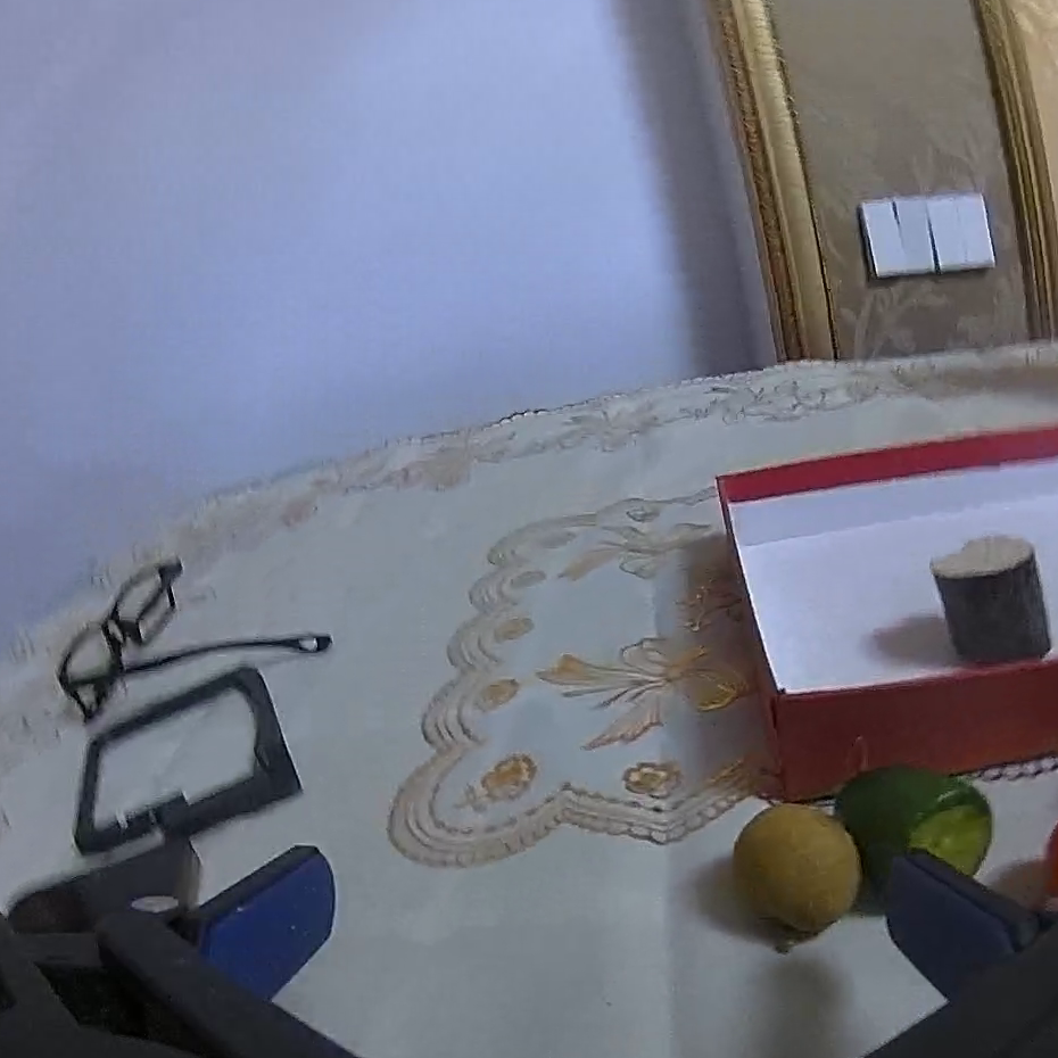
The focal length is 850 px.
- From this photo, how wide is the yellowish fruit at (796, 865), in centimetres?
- 2.6 cm
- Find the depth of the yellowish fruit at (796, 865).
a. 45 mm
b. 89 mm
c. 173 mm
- c
